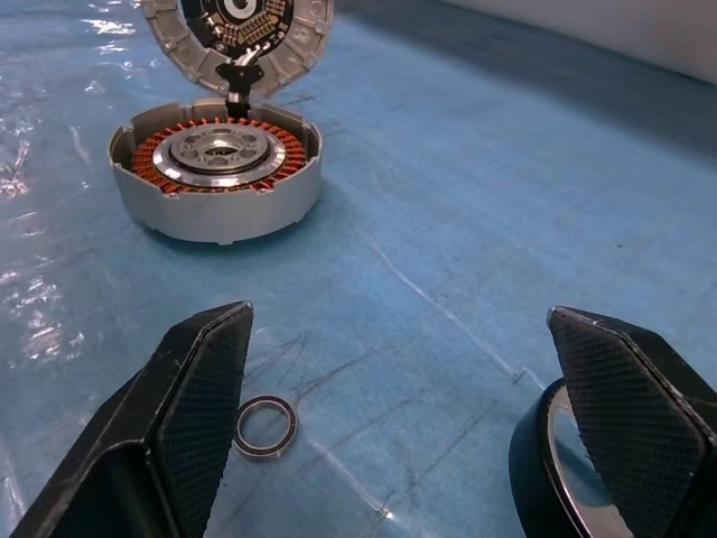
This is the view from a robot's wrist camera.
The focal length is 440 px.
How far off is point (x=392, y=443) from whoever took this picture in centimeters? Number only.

14.2

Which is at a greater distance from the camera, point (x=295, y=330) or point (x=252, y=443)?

point (x=295, y=330)

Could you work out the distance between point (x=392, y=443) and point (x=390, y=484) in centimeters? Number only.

1.3

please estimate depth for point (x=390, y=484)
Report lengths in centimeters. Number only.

13.2

